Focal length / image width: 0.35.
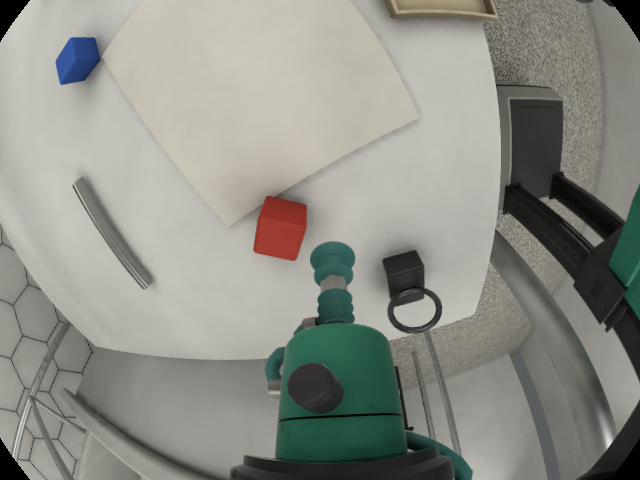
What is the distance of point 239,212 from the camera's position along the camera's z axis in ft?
0.59

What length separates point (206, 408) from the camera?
46.0 cm

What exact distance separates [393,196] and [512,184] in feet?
2.97

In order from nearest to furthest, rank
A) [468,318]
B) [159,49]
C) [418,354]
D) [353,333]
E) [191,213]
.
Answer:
[353,333] < [159,49] < [191,213] < [468,318] < [418,354]

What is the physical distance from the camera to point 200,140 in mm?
144

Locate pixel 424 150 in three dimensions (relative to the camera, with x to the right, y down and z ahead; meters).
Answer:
(0.080, -0.068, 0.151)

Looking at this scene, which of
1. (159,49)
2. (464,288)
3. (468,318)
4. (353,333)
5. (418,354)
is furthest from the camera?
(418,354)

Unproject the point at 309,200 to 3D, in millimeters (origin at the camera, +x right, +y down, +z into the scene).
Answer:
(-8, -31, 178)

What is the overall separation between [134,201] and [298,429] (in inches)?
9.47

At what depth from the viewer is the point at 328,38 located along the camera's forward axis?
0.346 ft

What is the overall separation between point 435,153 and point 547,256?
7.096 ft

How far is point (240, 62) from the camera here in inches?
4.45

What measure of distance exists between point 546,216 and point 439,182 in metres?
0.76

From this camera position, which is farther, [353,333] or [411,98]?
[411,98]

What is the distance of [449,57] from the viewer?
0.351ft

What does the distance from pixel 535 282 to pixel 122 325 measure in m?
0.76

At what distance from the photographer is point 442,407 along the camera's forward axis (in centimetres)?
218.8

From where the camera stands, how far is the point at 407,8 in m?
0.09

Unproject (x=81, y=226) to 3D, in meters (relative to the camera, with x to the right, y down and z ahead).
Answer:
(-0.331, -0.019, 0.189)

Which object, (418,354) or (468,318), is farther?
(418,354)

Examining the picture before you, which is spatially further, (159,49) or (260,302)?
(260,302)

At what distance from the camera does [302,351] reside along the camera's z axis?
0.06 m

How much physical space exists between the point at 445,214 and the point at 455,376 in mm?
3562
